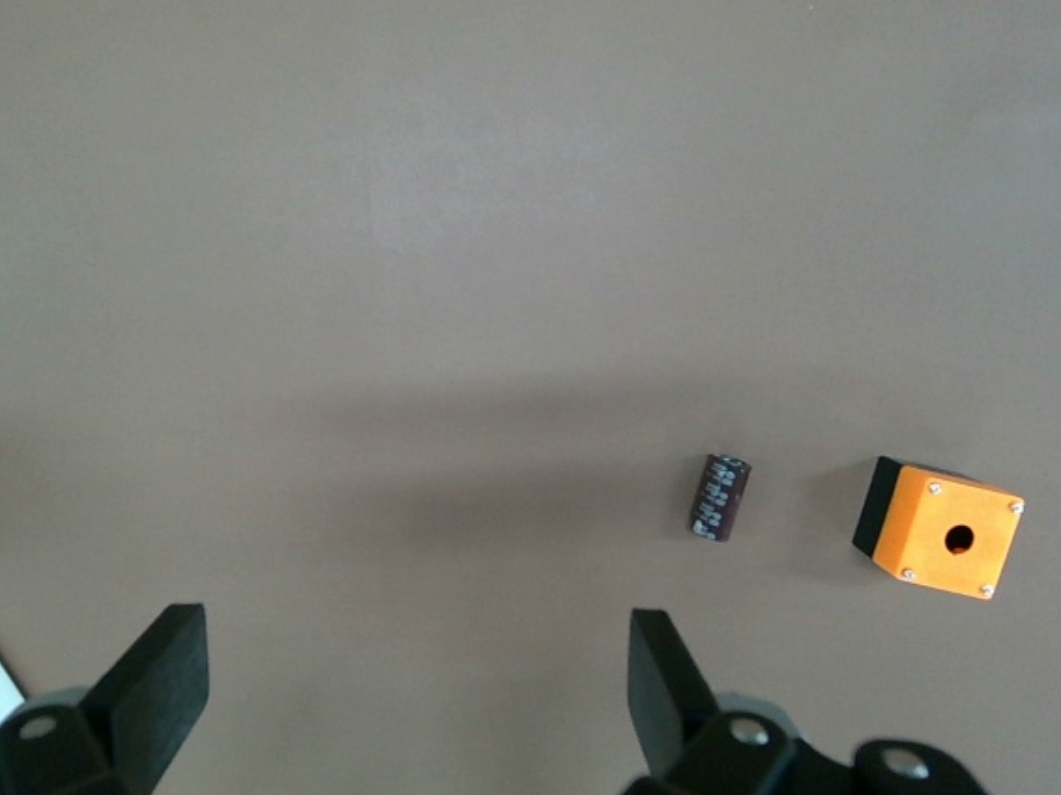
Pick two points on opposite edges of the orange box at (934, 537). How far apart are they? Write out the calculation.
Real size ≈ 8.3 cm
Edge pixels: (920, 586), (953, 475)
Size in the image = sqrt((953 - 920)^2 + (586 - 475)^2) = 116 px
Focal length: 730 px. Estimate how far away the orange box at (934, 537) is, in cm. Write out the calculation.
Distance from the camera = focal length * real size / size in the image = 730 * 8.3 / 116 = 52.2 cm
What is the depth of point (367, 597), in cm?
58.5
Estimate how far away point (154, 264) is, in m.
0.55
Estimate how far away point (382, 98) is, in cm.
53.3
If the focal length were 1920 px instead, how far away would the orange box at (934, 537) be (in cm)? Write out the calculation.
Distance from the camera = focal length * real size / size in the image = 1920 * 8.3 / 116 = 137.4 cm
